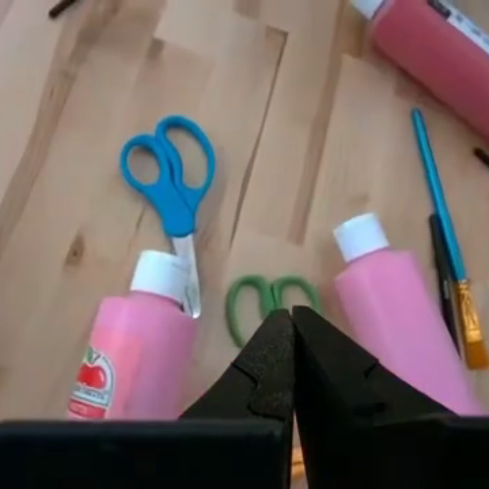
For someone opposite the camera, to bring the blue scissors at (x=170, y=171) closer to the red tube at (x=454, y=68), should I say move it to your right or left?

Left.

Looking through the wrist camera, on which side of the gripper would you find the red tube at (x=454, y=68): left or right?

Right.

